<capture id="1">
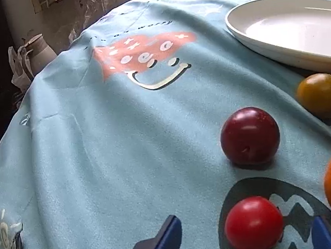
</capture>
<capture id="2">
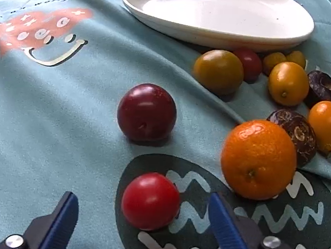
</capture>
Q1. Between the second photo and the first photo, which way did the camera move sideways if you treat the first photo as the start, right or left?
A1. Right.

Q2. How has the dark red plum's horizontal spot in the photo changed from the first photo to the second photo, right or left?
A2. Left.

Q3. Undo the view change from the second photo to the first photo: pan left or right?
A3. Right.

